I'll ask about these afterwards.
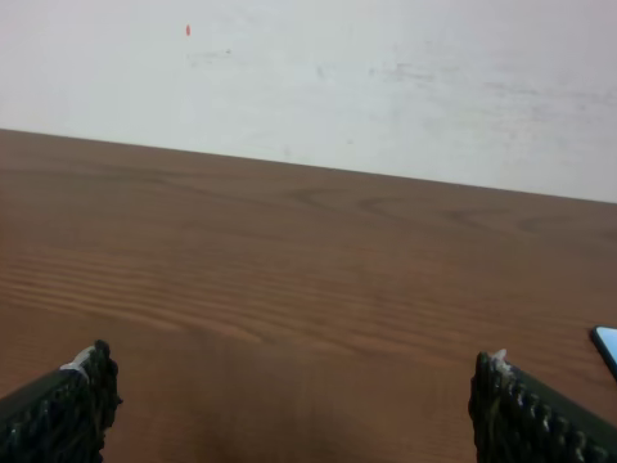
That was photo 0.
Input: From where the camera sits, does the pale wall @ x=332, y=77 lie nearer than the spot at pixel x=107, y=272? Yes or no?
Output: No
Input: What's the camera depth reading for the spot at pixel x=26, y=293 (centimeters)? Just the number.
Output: 33.8
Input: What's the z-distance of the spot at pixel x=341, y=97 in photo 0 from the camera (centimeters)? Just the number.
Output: 56.5
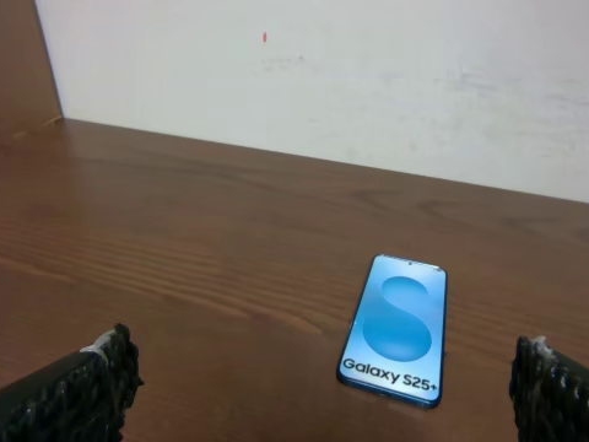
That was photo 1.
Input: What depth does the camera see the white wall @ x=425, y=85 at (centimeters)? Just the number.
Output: 52.9
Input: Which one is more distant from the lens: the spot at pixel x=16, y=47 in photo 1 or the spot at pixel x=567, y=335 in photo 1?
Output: spot at pixel x=16, y=47 in photo 1
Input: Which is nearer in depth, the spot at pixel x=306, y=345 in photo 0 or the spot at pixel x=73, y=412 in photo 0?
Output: spot at pixel x=73, y=412 in photo 0
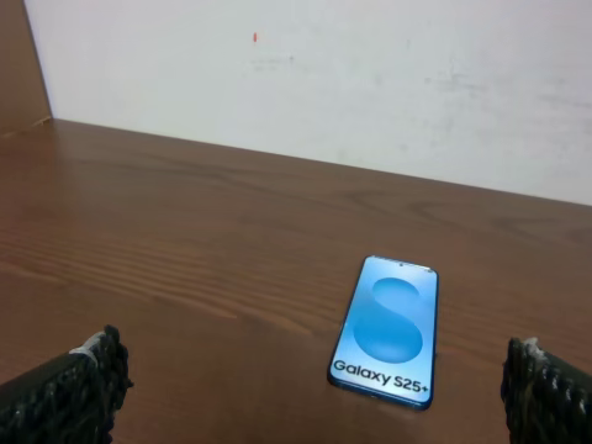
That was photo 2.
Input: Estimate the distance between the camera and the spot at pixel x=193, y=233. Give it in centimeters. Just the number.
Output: 43.5
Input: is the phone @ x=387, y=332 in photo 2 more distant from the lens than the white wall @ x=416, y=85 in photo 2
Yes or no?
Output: No
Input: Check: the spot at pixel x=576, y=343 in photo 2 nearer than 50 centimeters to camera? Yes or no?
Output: Yes
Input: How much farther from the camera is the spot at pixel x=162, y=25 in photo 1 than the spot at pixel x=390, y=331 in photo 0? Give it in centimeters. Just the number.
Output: 24.3
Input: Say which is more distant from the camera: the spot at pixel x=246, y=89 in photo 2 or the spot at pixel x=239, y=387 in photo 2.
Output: spot at pixel x=246, y=89 in photo 2
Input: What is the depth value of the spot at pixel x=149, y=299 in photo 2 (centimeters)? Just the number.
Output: 34.7
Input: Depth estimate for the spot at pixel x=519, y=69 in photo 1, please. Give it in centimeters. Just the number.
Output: 49.0
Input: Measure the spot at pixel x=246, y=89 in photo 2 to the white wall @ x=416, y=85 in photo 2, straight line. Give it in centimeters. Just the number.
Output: 24.3
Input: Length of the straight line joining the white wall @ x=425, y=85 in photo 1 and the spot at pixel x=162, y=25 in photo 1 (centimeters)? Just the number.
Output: 38.4
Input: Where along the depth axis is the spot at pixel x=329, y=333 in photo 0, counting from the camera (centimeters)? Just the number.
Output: 33.7
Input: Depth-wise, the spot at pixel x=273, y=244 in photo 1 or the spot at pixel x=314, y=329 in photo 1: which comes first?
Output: spot at pixel x=314, y=329 in photo 1
